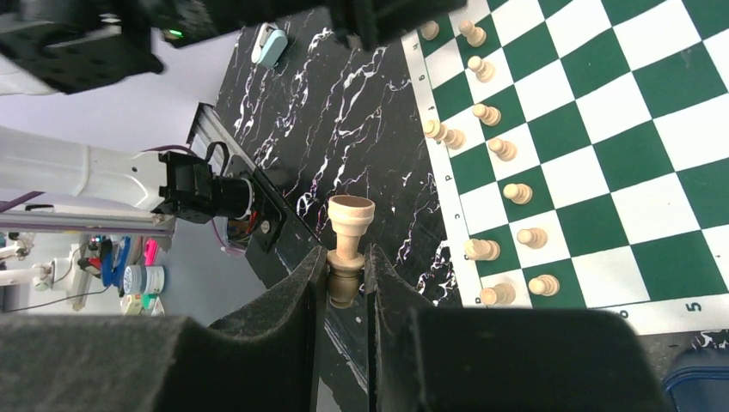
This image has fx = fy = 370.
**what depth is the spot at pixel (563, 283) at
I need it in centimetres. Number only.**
27

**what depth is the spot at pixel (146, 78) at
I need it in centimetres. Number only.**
68

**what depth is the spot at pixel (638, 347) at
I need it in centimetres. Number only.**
3

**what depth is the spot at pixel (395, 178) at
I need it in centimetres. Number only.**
39

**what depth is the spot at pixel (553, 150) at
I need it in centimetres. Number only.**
28

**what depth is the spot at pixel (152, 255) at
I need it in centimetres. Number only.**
89

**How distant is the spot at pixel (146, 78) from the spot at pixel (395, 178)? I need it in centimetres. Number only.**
57

